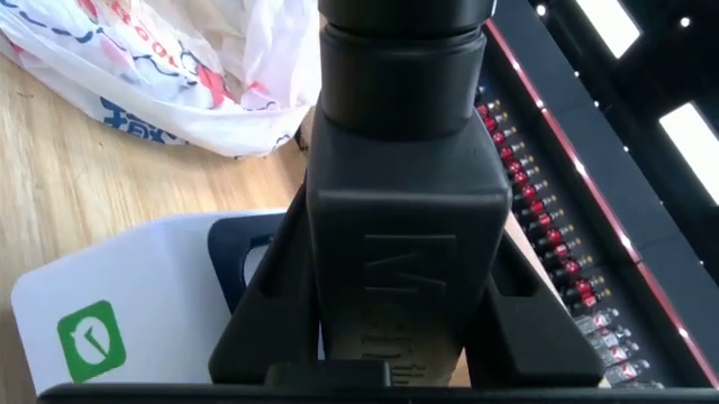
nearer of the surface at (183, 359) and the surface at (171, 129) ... the surface at (183, 359)
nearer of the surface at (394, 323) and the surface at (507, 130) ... the surface at (394, 323)
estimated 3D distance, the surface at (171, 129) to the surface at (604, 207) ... 7.5 feet
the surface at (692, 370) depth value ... 6.1 feet
